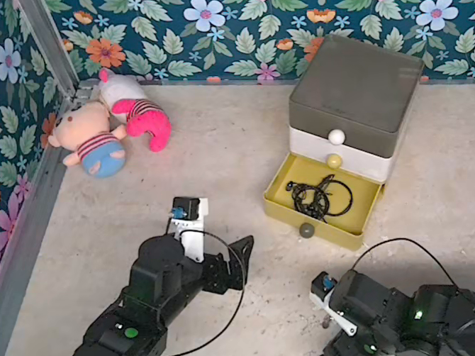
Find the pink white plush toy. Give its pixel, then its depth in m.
(127, 100), 1.066 m
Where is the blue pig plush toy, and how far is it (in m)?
(84, 127), 1.053 m
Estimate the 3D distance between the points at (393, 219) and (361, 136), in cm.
21.4
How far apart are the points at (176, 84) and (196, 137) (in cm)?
18.4
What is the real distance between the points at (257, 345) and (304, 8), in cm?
67.5
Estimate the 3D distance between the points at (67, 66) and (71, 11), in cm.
15.5
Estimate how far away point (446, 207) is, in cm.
102.2
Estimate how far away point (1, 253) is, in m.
1.007
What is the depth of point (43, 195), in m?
1.072
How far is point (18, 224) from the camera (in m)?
1.054
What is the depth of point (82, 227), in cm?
99.7
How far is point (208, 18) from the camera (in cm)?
113.0
